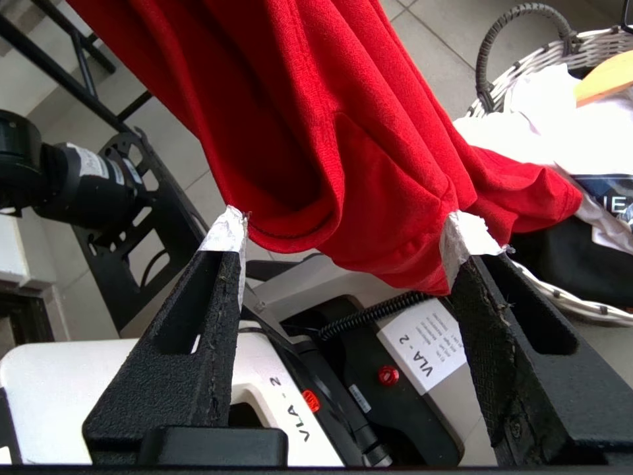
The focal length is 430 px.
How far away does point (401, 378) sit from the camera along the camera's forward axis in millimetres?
581

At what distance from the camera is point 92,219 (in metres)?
0.478

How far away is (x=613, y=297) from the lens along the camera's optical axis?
45.3cm

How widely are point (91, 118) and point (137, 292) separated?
113.2 centimetres

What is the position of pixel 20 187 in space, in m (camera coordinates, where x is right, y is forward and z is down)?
(-0.282, 0.399, -0.048)

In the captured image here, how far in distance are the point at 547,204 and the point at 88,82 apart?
45.45 inches

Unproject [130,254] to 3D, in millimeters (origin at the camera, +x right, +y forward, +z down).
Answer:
(-227, 516, 20)

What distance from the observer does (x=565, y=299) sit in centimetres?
44.8

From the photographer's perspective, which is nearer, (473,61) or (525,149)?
(525,149)

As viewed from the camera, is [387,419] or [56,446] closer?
[56,446]

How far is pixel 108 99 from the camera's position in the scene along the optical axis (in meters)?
1.425

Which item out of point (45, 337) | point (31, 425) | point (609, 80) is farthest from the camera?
point (45, 337)

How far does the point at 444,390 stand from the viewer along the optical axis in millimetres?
556

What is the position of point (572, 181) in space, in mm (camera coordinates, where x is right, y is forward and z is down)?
(288, 480, -63)

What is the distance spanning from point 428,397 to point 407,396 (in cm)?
2.8

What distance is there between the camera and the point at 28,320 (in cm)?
119.4

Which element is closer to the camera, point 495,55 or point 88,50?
point 495,55

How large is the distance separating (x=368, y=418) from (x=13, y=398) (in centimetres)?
48.4

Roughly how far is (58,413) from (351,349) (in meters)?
0.461

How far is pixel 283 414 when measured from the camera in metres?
0.353

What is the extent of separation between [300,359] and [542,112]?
0.410 m

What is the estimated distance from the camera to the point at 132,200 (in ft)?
1.620

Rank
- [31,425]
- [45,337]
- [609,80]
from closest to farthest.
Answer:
[31,425] → [609,80] → [45,337]
